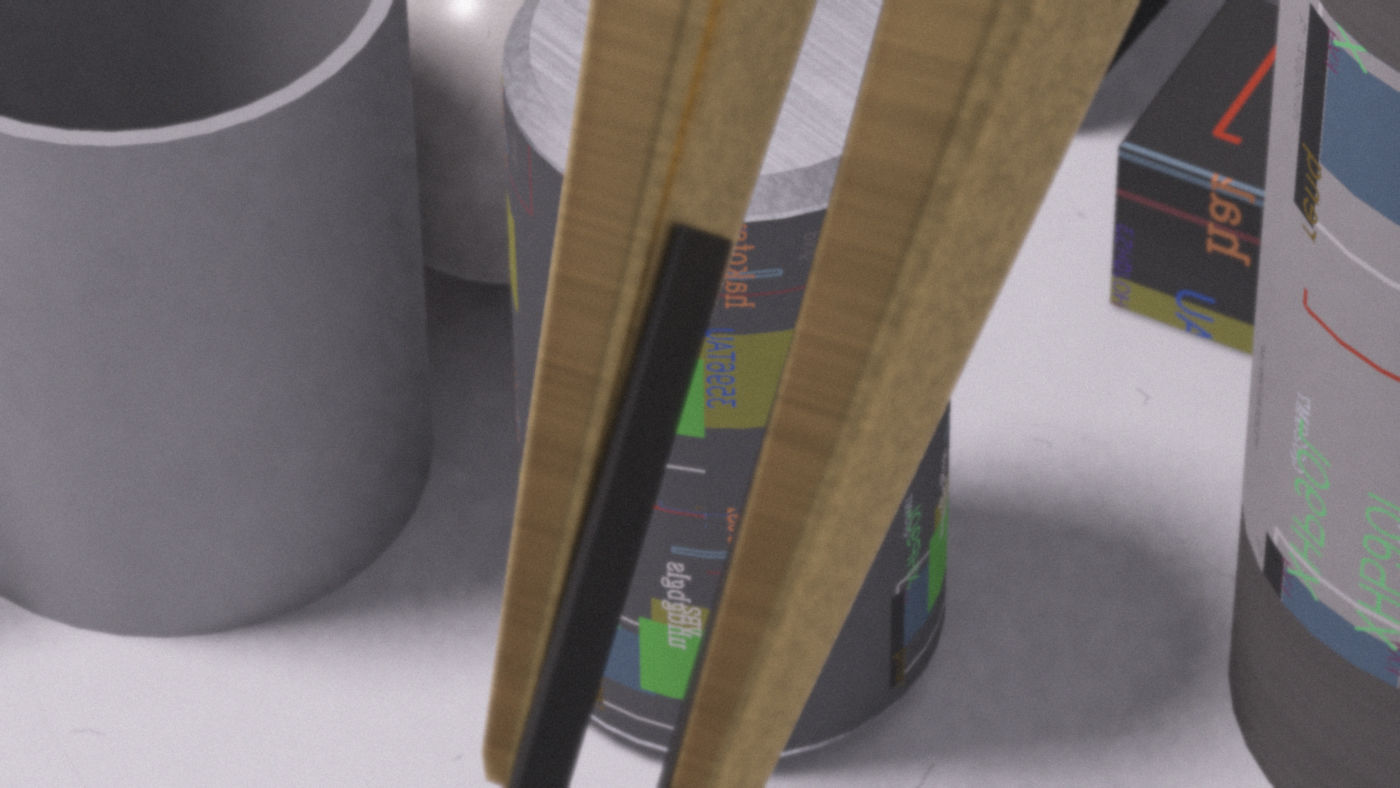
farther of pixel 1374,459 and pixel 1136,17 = pixel 1136,17
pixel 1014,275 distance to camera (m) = 0.984
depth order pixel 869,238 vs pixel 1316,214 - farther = pixel 1316,214
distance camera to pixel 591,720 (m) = 0.913
